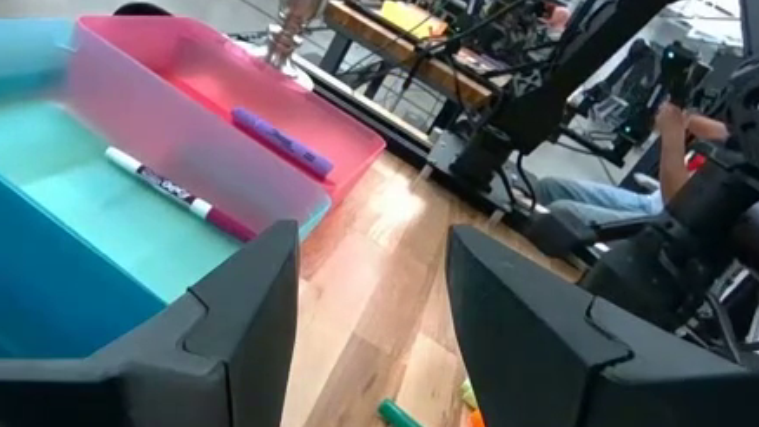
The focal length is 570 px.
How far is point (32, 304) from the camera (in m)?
0.246
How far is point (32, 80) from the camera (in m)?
0.432
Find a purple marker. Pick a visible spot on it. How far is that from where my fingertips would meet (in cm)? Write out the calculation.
Where the fingertips would meet: pixel (383, 252), depth ~ 11.0 cm
Purple marker: pixel (315, 158), depth ~ 57.3 cm
Ahead = object depth - fingertip depth = 57.3 - 11.0 = 46.3 cm
Right of the fingertips ~ -2.7 cm
Down from the fingertips ~ -1.5 cm
Distance = sqrt(ahead**2 + right**2 + down**2) = sqrt(46.3**2 + (-2.7)**2 + (-1.5)**2) = 46.4 cm
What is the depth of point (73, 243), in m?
0.233
